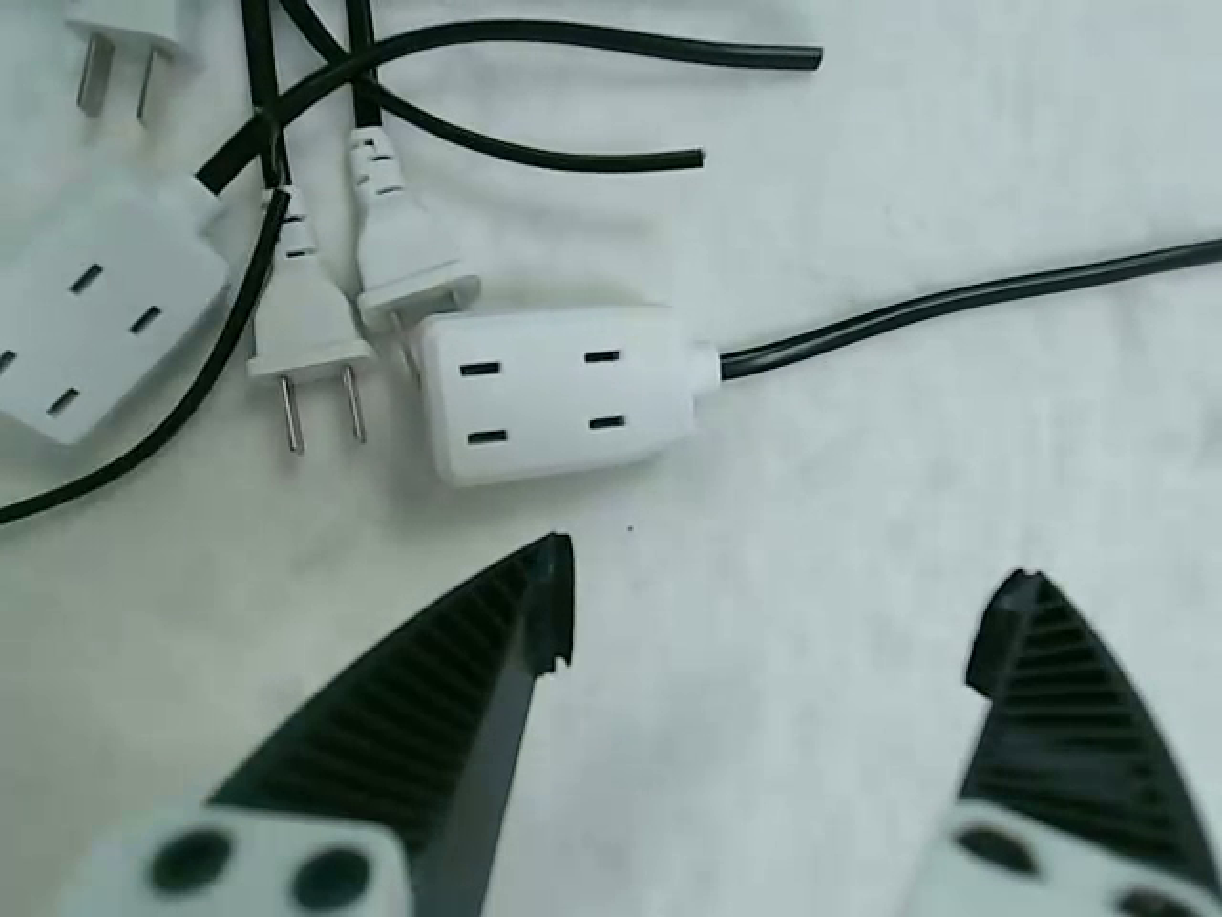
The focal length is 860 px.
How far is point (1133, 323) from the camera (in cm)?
18.3
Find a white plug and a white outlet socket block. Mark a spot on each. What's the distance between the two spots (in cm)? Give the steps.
White plug: at (566, 390), depth ≈ 15.8 cm
White outlet socket block: at (107, 285), depth ≈ 15.8 cm
Gap in the image plane ≈ 8.6 cm
Depth gap = 15.8 - 15.8 = 0.0 cm
Straight-line distance = sqrt(gap in the image plane^2 + depth gap^2) = sqrt(8.6^2 + 0.0^2) = 8.6 cm
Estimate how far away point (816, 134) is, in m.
0.182
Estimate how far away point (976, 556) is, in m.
0.183
